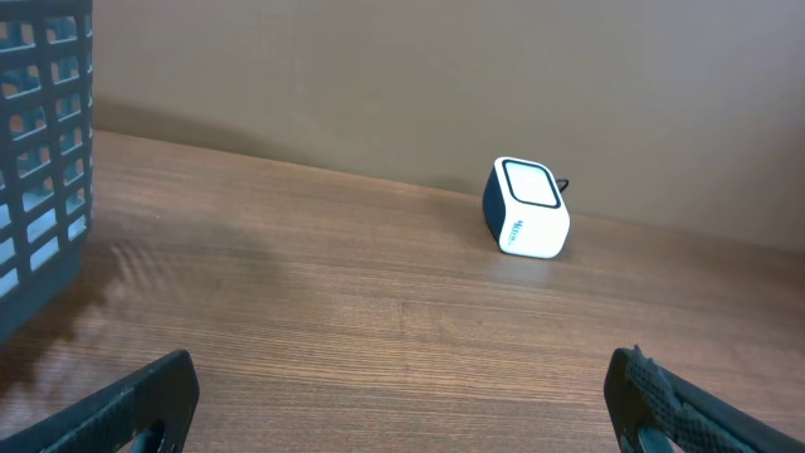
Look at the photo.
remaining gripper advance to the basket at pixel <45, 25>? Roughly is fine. roughly 17 cm
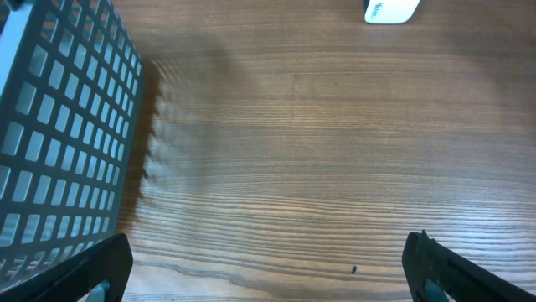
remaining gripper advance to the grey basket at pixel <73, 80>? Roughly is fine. roughly 22 cm
